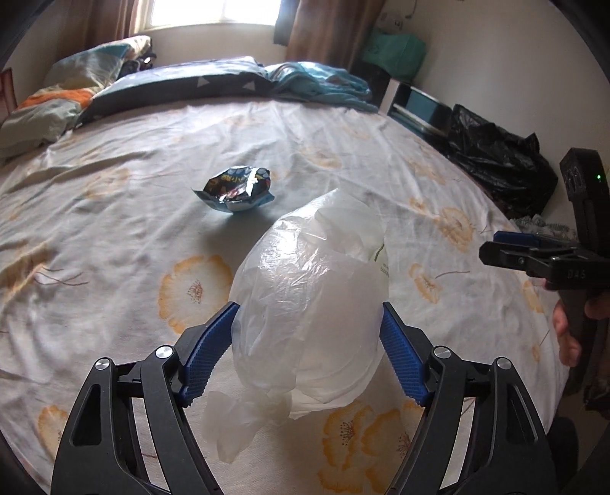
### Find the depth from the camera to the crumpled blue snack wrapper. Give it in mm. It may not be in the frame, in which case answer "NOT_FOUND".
About 215 mm

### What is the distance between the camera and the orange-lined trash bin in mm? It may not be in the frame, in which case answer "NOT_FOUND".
NOT_FOUND

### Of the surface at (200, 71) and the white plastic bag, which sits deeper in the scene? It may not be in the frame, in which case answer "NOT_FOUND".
The surface at (200, 71)

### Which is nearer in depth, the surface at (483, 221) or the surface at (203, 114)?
The surface at (483, 221)

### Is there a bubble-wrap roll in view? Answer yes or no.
No

